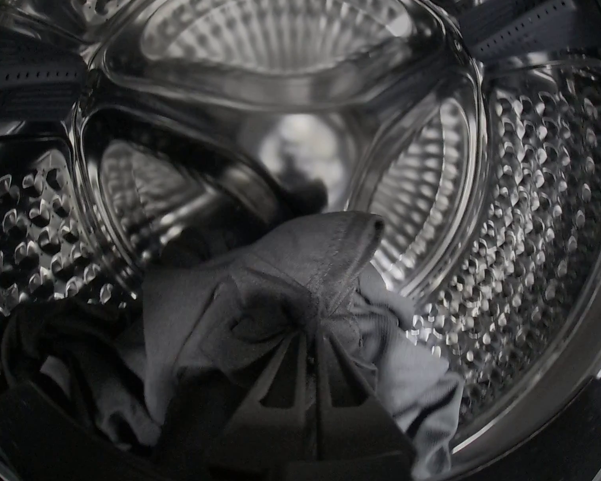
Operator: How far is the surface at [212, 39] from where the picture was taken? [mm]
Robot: 116 mm
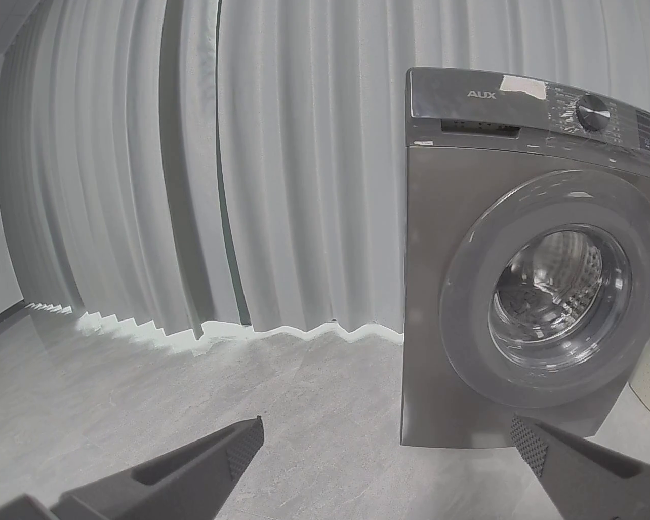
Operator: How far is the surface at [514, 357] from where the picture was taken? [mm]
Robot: 417 mm
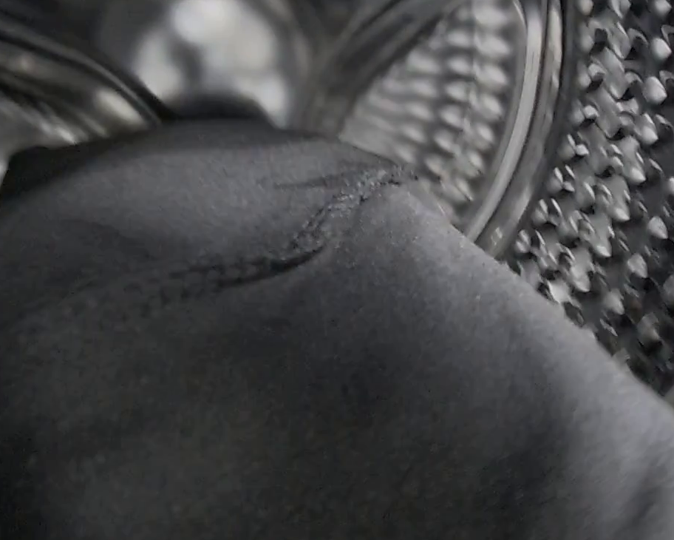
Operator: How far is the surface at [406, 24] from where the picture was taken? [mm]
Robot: 187 mm
